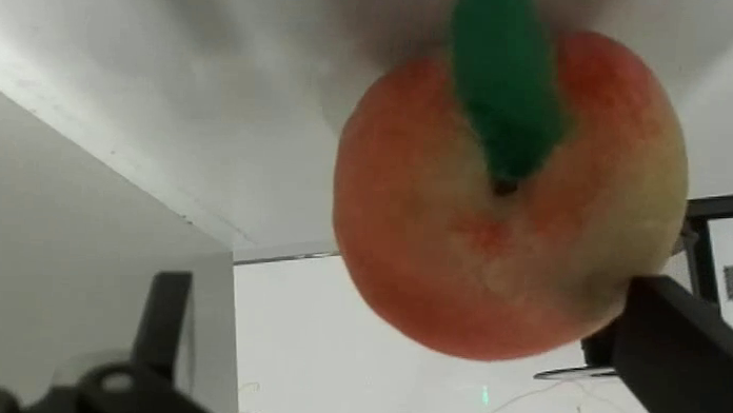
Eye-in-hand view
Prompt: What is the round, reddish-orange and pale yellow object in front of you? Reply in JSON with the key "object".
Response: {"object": "peach"}

Prompt: If I'm looking through this camera, how far away is the spot at x=423, y=236? Round it.
Response: Approximately 6 inches.

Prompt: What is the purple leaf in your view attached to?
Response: The leaf is green; it's on a peach-like fruit.

Prompt: the depth at the surface at x=574, y=208? Round it.
Response: I'd estimate 6 inches.

Prompt: Depth reading at the surface at x=664, y=216? Round it.
Response: About 6 inches from the camera.

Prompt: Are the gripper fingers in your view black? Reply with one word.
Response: Yes

Prompt: What distance is there between the surface at x=421, y=183 and the surface at x=664, y=216? Round it.
Response: Around 2 inches.

